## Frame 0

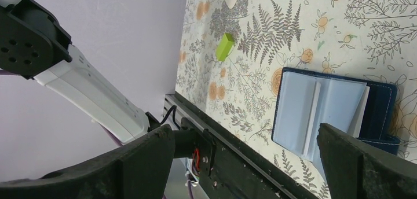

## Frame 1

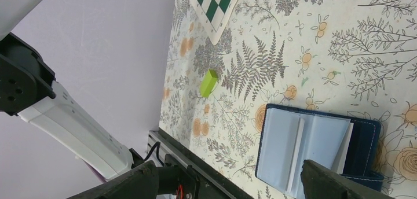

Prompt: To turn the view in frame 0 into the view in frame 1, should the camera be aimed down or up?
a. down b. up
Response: b

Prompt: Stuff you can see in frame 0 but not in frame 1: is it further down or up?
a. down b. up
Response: a

